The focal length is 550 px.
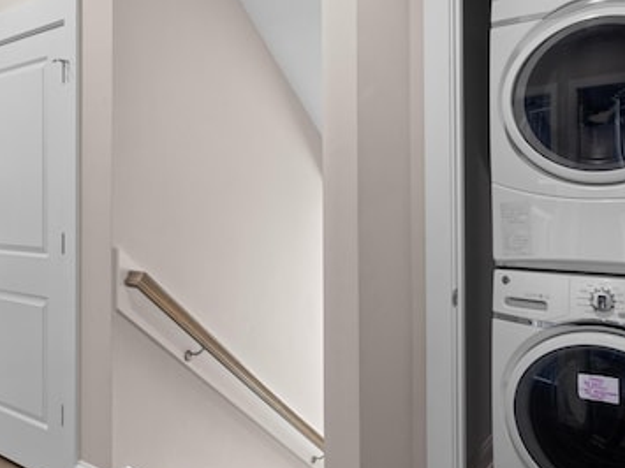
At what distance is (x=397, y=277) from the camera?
1.74 m

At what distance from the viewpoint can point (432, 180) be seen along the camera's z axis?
1717 mm

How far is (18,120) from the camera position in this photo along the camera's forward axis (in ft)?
8.15

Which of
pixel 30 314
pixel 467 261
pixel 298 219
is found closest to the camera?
pixel 467 261

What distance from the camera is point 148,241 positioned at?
229cm

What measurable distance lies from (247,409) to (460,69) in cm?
197

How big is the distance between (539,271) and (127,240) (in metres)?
1.52

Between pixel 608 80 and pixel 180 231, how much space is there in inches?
69.6

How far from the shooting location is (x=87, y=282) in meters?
2.23

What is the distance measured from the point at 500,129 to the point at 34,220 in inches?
78.3

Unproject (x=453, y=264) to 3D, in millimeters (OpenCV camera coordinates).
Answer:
(441, 92, 1703)

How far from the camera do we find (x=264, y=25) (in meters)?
2.87

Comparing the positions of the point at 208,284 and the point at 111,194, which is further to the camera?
the point at 208,284

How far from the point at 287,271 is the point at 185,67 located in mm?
1336

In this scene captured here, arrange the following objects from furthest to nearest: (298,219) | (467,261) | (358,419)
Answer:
(298,219) → (467,261) → (358,419)

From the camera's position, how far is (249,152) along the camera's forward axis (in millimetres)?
2901

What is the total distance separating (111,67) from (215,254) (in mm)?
988

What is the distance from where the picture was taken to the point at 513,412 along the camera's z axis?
169cm

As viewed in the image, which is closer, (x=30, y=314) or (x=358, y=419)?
(x=358, y=419)

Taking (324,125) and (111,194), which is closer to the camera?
(324,125)

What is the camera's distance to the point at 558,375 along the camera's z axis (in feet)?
5.32

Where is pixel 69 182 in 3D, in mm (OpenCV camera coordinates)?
(-993, -219, 2268)

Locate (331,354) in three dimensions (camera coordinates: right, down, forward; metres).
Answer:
(0.06, 0.34, 1.60)
